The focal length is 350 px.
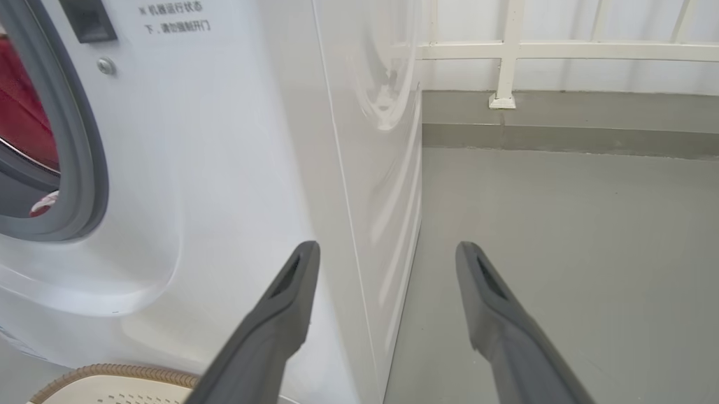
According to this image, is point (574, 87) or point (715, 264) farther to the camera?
point (574, 87)

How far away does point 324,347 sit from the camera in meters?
0.26

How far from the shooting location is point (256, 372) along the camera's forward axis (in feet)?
0.21

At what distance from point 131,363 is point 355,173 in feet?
1.27

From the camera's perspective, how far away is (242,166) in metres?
0.17

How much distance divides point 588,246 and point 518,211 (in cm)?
15.8

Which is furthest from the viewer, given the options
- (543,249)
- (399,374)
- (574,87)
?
(574,87)

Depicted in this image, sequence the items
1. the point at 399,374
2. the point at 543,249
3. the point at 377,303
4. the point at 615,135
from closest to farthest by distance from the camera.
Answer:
the point at 377,303 → the point at 399,374 → the point at 543,249 → the point at 615,135

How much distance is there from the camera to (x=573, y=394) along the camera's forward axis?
5.4 centimetres

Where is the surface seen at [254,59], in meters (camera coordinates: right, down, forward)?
(-0.040, -0.055, 0.136)

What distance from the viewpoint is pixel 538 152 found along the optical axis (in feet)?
3.10

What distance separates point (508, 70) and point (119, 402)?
1.16 metres

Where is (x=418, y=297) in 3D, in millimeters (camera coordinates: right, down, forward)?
(103, 169, 590)

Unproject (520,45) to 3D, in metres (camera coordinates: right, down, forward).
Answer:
(0.465, -0.451, 0.987)

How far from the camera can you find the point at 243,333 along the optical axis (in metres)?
0.07

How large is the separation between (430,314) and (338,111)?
17.57 inches

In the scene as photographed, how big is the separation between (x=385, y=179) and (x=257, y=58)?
22.6 cm

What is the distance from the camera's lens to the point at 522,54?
1.00 m

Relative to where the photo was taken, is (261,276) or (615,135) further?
(615,135)

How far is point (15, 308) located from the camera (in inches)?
15.82

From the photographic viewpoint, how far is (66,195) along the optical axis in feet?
0.84

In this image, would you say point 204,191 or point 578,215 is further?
point 578,215

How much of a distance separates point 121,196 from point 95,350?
0.30 meters
